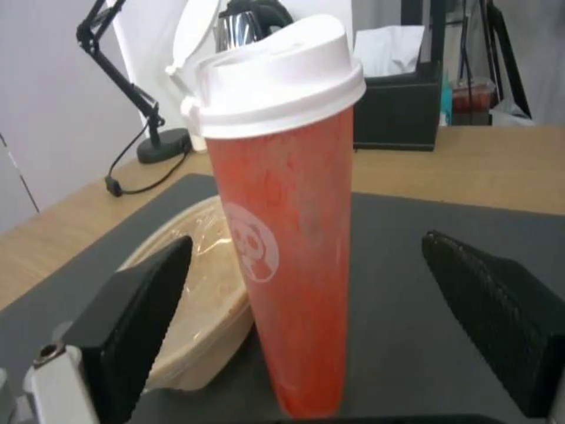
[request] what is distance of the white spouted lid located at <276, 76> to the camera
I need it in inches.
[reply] 4.0
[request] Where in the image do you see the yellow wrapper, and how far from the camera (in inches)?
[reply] Not in view.
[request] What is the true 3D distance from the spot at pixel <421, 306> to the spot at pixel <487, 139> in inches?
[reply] 14.8
